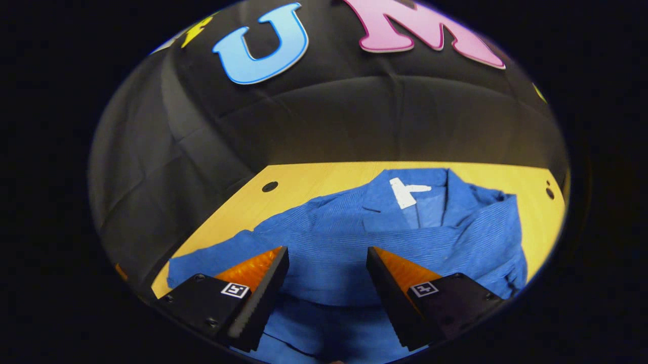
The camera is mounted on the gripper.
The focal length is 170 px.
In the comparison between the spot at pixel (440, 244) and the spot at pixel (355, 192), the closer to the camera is the spot at pixel (440, 244).
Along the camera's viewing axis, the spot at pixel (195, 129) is 44.4 cm out.
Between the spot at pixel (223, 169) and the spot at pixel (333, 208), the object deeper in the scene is the spot at pixel (223, 169).
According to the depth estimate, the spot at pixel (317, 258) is 20.8 cm from the camera.
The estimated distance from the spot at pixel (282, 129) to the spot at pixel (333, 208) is 31.5 cm.
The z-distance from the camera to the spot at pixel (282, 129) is 45.0 cm.
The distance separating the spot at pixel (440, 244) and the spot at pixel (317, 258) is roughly 17.7 cm.
